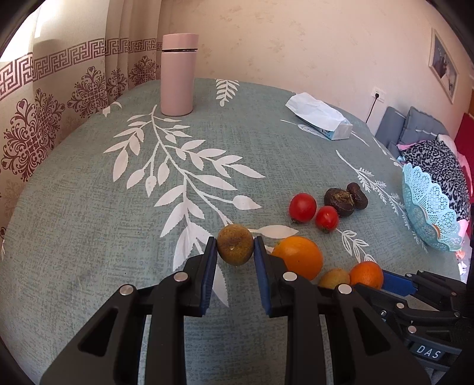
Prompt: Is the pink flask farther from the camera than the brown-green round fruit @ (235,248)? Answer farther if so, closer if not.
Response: farther

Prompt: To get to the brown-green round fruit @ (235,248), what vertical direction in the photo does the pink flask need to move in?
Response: down

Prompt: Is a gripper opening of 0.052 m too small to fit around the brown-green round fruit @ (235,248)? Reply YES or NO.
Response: NO

